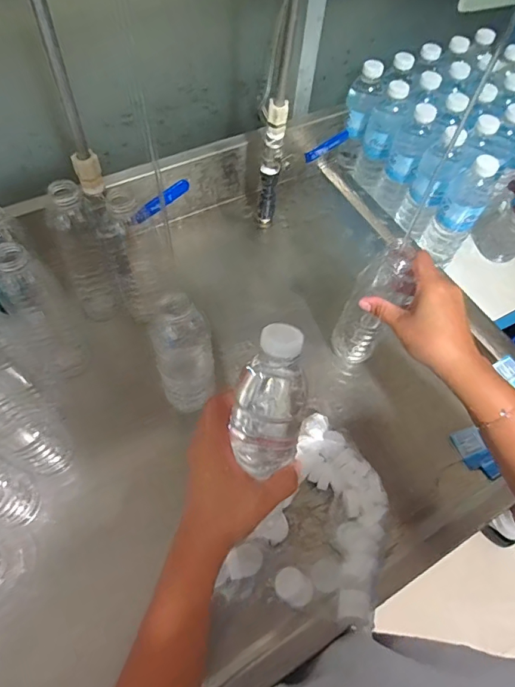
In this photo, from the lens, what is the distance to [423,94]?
0.68m

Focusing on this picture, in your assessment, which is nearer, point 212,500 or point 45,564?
point 212,500

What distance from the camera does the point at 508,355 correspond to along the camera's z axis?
0.62m

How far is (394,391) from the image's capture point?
23.85 inches

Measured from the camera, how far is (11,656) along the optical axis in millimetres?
437

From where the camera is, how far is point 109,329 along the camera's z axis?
592mm

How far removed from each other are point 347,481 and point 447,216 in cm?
41.4

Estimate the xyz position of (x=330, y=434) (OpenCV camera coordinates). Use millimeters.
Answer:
(89, 110, 536)

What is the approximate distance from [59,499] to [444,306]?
0.47 meters

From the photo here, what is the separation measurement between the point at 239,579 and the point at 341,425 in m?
0.22

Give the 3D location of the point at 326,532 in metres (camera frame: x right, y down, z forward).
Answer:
(0.079, 0.214, 0.499)

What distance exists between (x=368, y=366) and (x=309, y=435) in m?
0.15

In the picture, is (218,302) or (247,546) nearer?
(247,546)

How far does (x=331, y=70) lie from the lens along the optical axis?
2.318 ft

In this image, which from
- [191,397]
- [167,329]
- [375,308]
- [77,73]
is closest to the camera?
[167,329]

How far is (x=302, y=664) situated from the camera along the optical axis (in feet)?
1.39

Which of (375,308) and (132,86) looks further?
(132,86)

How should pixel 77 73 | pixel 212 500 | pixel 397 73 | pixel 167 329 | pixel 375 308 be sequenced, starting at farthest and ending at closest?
pixel 397 73 > pixel 77 73 > pixel 375 308 > pixel 167 329 > pixel 212 500

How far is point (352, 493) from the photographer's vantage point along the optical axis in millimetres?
498

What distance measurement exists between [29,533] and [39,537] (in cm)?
1.1

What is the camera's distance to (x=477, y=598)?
129.1 cm

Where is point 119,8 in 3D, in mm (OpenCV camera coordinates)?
(-184, -448, 593)

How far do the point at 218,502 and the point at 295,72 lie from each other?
0.63m
